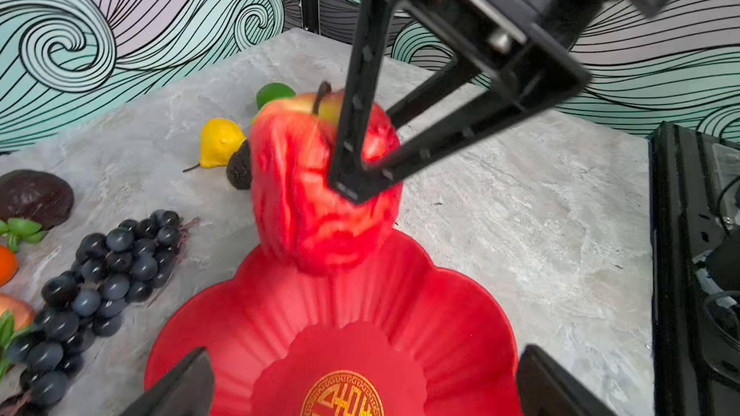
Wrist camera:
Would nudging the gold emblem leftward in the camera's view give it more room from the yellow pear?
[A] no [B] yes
[A] no
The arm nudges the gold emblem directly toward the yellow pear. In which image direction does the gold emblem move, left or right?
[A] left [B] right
[A] left
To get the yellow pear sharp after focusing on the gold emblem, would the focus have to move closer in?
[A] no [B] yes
[A] no
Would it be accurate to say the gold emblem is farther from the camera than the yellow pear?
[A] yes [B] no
[B] no
